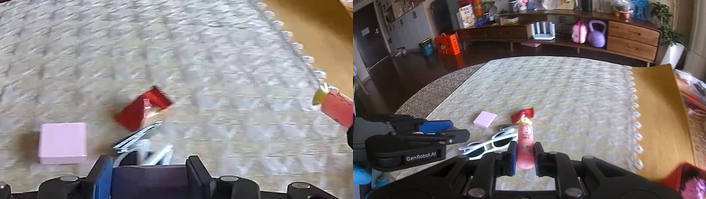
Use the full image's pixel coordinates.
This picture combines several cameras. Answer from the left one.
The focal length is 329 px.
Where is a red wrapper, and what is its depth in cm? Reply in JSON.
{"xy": [144, 106], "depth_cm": 32.9}
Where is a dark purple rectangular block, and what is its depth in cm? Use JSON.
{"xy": [150, 187], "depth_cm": 13.3}
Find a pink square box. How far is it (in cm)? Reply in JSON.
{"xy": [63, 143], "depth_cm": 29.4}
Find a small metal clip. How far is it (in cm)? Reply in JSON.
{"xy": [137, 137], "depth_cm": 31.0}
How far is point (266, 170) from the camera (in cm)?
29.5
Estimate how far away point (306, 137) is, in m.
0.33
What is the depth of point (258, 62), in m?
0.44
